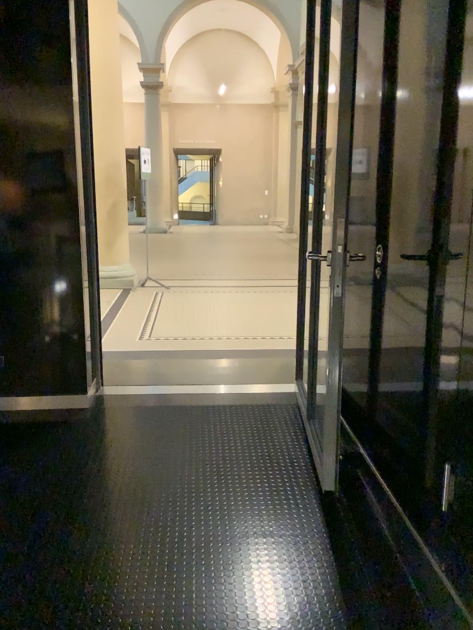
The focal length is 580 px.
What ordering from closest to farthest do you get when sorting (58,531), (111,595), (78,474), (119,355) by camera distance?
(111,595) < (58,531) < (78,474) < (119,355)

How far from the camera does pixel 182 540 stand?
2400 mm

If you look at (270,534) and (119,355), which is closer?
(270,534)

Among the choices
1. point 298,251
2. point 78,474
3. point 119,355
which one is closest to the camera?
point 78,474

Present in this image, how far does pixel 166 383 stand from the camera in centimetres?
408

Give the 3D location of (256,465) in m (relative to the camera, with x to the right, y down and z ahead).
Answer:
(0.10, 0.76, 2.98)

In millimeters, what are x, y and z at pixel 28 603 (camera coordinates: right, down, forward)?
(-728, 1010, 2063)

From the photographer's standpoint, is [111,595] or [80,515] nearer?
[111,595]

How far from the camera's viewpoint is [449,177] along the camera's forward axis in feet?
7.65

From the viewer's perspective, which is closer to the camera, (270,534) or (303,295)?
(270,534)

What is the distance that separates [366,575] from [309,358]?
1.24 metres

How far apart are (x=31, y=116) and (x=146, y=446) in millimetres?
1934

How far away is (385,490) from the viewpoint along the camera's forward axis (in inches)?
98.3

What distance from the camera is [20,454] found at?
3.02m

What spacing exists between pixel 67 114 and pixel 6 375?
1610 millimetres

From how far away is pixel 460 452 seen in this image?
71.8 inches

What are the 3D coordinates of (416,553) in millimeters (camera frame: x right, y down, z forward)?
(665, 884, 2200)

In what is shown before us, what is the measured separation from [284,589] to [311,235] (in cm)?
168

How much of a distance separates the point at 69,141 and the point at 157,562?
2244 millimetres

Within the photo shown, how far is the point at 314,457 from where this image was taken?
2827 mm

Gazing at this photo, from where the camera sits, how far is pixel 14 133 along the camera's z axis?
10.6ft

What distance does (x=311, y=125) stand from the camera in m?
2.90

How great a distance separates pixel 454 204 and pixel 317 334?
1.05 meters
